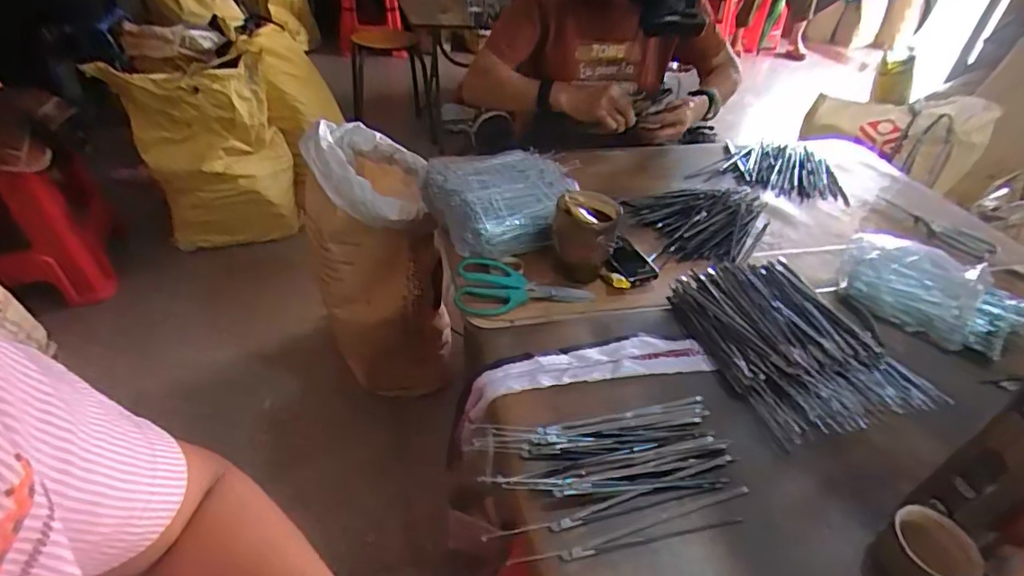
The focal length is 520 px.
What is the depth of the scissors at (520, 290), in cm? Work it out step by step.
Opposite edges: (454, 293), (591, 293)
Actual size parallel to the image plane ≈ 18.3 cm
Size in the image = 591 − 454 = 137 px
Depth = focal length × actual size / size in the image = 520 × 18.3 / 137 = 69.5 cm
